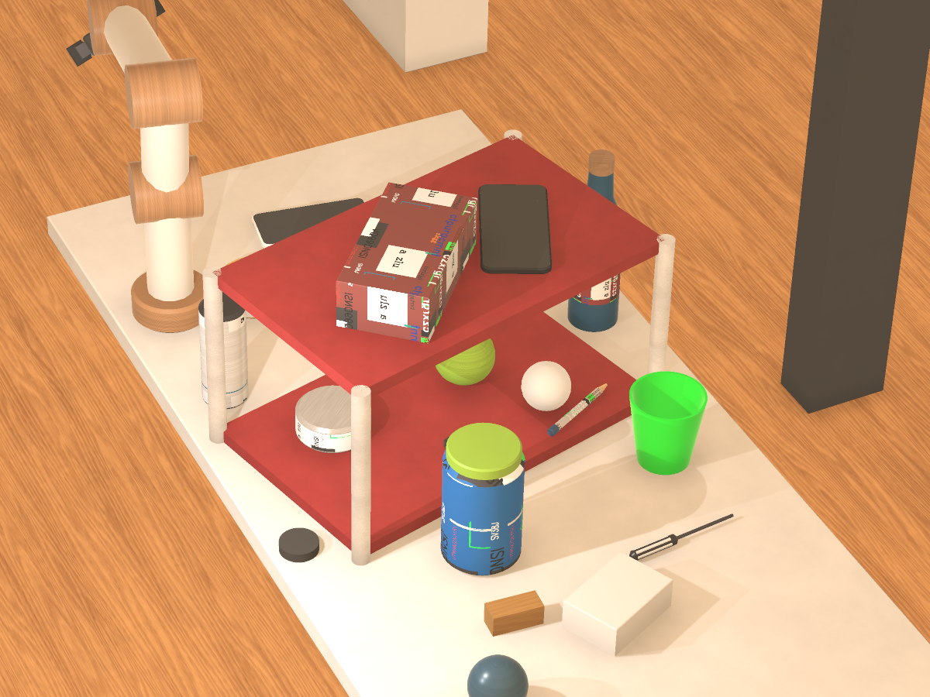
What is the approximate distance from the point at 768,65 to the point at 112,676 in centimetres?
197.0

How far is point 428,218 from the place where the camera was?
325.2 centimetres

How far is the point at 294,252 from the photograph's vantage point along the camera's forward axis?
330.0 centimetres

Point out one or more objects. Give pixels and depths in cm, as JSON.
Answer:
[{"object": "box", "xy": [407, 262], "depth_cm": 318.9}, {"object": "screwdriver", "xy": [667, 541], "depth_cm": 327.5}]

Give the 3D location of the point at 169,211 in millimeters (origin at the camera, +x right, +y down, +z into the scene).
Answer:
(-339, -157, 3465)

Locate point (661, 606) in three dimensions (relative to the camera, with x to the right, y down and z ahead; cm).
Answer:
(20.7, 27.3, 319.2)

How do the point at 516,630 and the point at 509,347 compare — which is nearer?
the point at 516,630

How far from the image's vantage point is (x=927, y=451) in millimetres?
4798

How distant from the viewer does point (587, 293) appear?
11.637ft

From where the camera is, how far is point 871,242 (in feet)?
15.394

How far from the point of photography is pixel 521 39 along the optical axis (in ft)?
18.780

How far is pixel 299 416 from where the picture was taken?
3.370 m

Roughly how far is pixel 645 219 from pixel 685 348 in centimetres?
36.6

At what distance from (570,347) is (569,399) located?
0.315 feet

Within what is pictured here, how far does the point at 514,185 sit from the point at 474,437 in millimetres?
348

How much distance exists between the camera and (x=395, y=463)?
336.1cm
